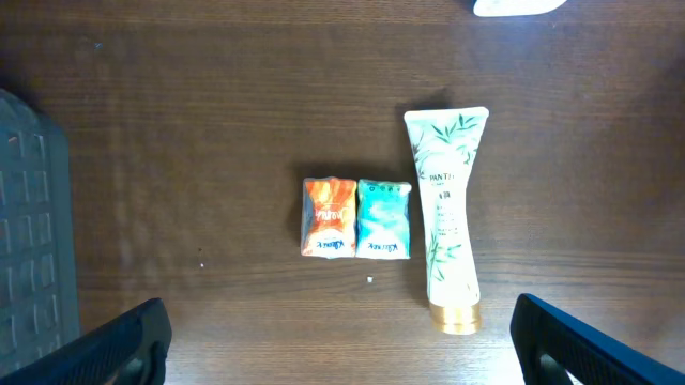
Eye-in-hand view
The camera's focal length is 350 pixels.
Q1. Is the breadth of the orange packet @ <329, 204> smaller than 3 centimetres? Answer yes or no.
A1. no

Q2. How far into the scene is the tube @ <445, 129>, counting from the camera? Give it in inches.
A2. approx. 12.7 inches

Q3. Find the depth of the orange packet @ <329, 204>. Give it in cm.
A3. approx. 32.7 centimetres

